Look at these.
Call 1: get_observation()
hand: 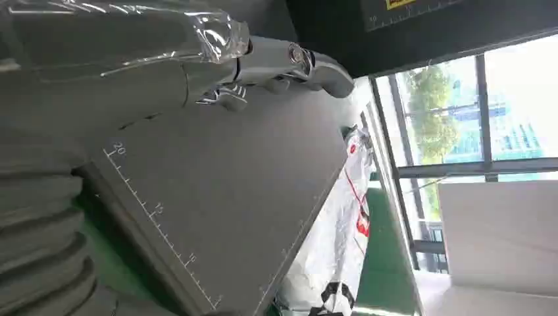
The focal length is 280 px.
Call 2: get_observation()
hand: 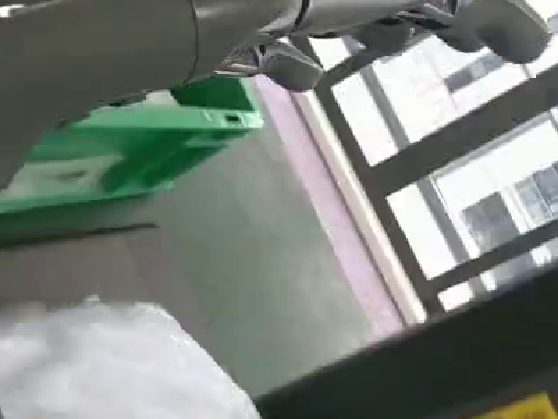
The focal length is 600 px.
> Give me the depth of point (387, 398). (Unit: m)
I'd estimate 0.339m.
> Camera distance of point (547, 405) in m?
Its depth is about 0.293m.
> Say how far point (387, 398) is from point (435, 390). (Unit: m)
My estimate is 0.029m.
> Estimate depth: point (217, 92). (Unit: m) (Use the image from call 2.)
About 0.530m.
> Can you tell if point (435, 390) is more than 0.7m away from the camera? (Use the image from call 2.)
No
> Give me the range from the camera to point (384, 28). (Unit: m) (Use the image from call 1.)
It's roughly 0.329m from the lens.
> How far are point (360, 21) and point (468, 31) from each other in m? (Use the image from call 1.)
It comes to 0.116m.
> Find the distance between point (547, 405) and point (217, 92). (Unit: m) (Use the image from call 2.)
Just about 0.366m.
